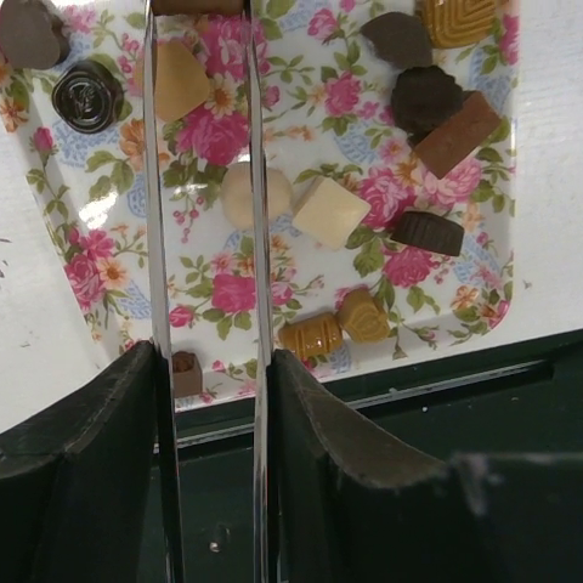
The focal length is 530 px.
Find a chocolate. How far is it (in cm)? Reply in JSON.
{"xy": [396, 30], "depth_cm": 21.3}
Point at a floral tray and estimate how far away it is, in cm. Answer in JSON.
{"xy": [332, 136], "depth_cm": 24.0}
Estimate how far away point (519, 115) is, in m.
0.247
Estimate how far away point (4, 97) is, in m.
0.210
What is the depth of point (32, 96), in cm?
22.2
